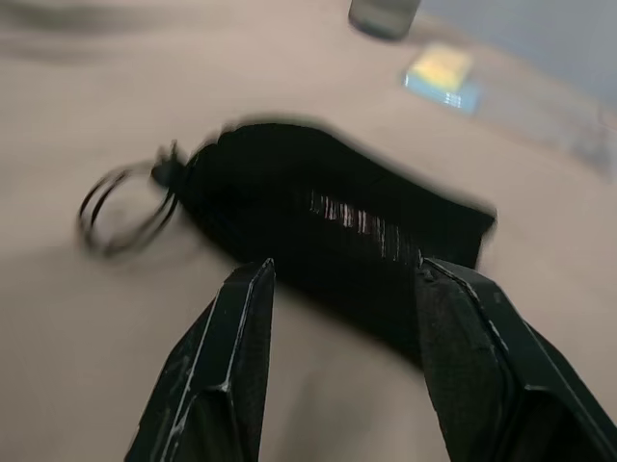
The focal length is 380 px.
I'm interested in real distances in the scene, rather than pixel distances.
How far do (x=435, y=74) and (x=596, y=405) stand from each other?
41.7 cm

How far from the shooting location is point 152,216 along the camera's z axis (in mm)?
178

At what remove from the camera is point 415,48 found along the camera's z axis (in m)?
0.502

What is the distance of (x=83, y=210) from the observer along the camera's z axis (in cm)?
17.2

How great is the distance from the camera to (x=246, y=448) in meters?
0.067

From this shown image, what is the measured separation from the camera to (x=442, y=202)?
0.706 feet

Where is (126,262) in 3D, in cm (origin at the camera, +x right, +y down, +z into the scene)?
(-7.7, 1.4, 16.1)

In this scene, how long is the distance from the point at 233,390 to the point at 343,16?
0.568m

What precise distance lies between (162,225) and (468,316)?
14.4 centimetres

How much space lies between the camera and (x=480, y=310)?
6.8cm

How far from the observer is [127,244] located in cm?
16.7

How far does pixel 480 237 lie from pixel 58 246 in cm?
21.0

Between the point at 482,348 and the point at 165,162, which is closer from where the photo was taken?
the point at 482,348

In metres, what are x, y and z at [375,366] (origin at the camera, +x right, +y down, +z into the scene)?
(0.026, 0.050, 0.140)

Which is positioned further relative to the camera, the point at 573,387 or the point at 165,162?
the point at 165,162

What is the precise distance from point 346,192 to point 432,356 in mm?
117

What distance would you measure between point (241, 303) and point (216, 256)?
0.343 feet

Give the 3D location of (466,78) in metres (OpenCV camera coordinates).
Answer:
(0.191, -0.182, 0.449)

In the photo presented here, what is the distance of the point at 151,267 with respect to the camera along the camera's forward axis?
16.2 centimetres

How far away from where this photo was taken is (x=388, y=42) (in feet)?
1.600
